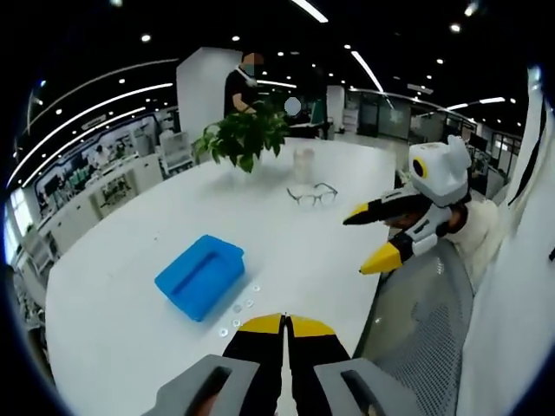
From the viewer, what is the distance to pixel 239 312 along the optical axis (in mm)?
292

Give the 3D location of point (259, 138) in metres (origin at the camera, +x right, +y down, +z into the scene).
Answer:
(-0.104, -0.317, 0.606)

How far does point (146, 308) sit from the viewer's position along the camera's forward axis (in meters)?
0.272

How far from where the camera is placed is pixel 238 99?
1152 mm

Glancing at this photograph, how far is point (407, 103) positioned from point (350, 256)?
6.453 m

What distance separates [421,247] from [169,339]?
40.5 centimetres

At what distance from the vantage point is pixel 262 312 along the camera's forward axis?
293 mm

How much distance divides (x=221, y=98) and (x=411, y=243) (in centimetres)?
313.2

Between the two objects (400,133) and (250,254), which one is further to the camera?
(400,133)

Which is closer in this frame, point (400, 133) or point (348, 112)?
point (400, 133)

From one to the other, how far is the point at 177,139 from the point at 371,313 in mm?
2953

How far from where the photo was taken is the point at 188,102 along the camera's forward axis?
2.434 metres

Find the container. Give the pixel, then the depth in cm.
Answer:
(201,276), 35.5 cm

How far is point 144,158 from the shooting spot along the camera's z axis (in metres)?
1.802

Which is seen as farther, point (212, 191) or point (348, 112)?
point (348, 112)

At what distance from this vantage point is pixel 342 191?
2.164 feet

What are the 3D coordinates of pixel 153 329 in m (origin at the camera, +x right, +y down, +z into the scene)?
(-0.259, 0.201, 0.238)

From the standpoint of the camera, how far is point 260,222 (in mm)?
514
